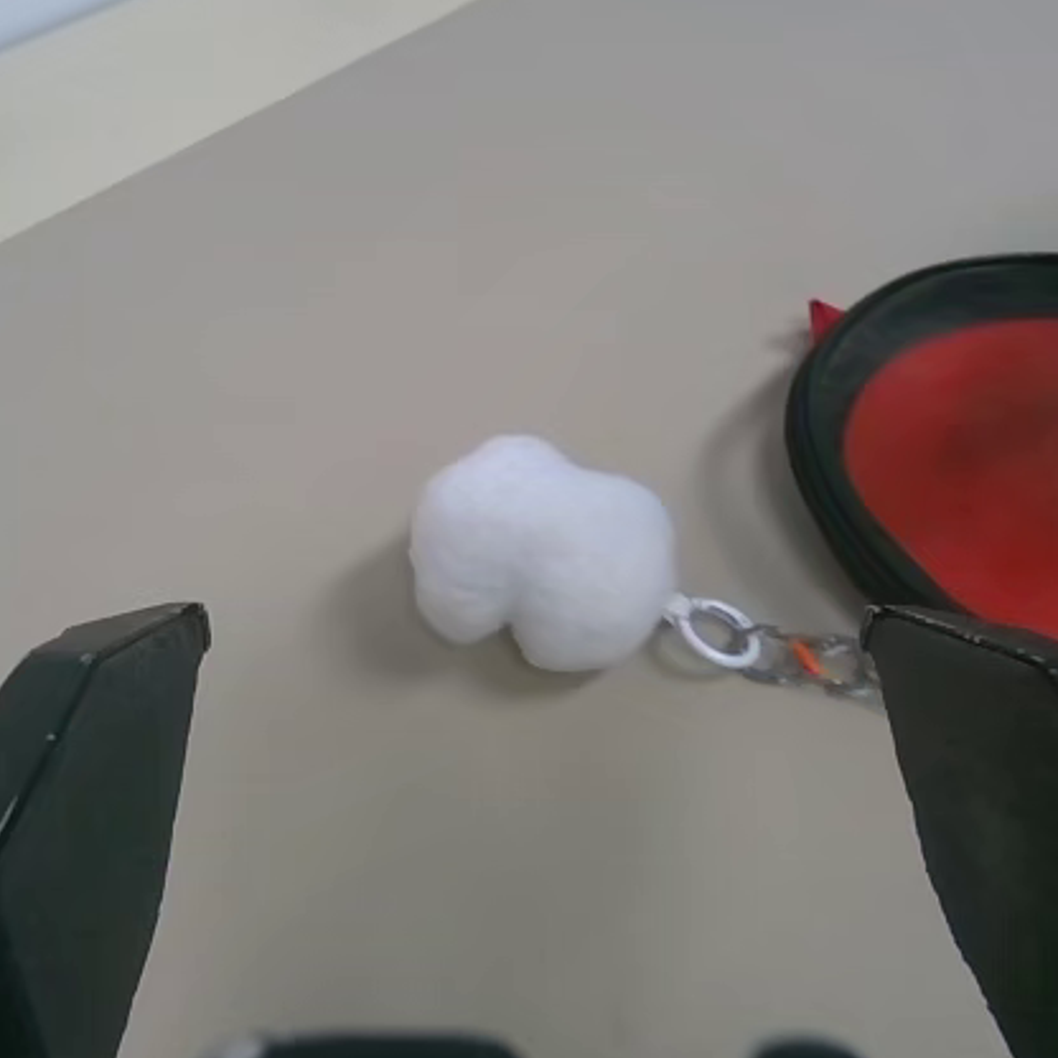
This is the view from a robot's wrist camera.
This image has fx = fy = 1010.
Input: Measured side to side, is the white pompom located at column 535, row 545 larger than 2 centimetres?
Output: yes
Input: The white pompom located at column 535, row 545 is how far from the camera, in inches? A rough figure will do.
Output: About 9 inches from the camera.
